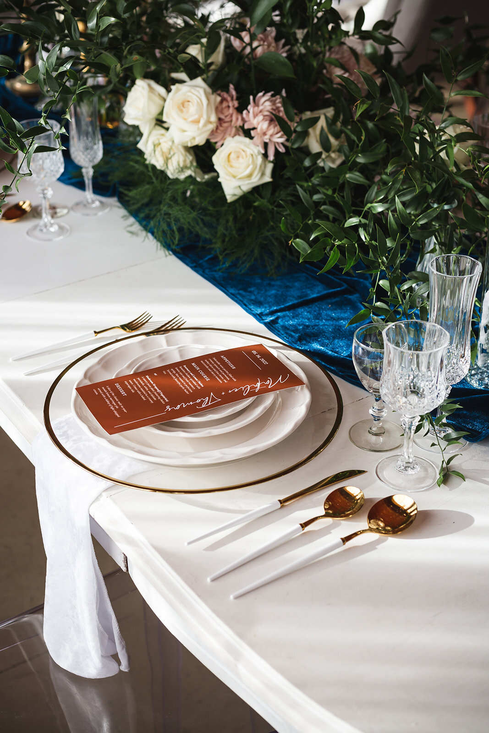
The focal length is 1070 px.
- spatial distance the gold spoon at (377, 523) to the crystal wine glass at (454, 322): 23.9cm
